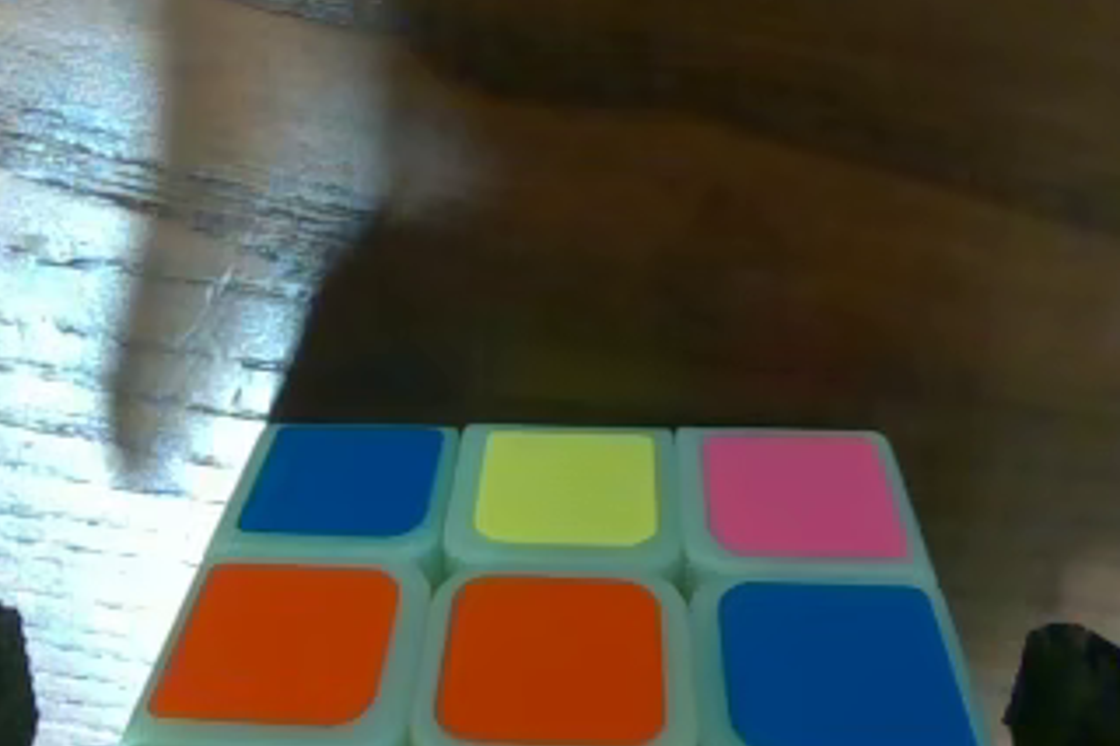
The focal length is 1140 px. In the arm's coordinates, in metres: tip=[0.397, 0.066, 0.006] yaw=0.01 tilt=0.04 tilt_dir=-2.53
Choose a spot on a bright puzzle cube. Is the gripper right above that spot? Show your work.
Bright puzzle cube: pixel (586, 625)
Where the gripper would land: (515, 562)
Gap right in the picture ≈ 0.005 m
Gap up in the picture ≈ 0.017 m, ignoring height (the point only appears below the landing spot because of the viewpoint)
Picture right, in the arm's axes = (cos(yaw), sin(yaw)) = (cos(0.01), sin(0.01)) = (1.000, 0.010)
Picture up, in the arm's axes = (-sin(yaw), cos(yaw)) = (-0.010, 1.000)
Move = gap right × picture right + gap up × picture up = 0.005 × (1.000, 0.010) + 0.017 × (-0.010, 1.000) = (0.005, 0.017) m
Goal = tip + move = (0.397, 0.066) + (0.005, 0.017) = (0.402, 0.083) m
Length of the move = √(0.005² + 0.017²) = 0.018 m
Lined up (within 0.02 m)? 0.018 < 0.02, so yes
